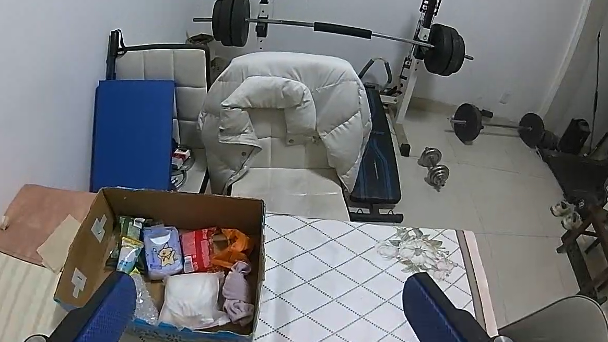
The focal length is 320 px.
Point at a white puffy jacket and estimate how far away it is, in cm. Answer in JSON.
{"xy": [287, 110], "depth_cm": 104.1}
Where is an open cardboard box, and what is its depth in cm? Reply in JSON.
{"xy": [83, 255], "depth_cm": 51.8}
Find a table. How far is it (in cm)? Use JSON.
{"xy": [348, 298], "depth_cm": 56.3}
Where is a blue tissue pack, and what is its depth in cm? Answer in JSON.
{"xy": [162, 252], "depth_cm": 57.9}
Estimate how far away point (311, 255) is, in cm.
62.5
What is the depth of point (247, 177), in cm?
117.3
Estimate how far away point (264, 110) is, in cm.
104.1
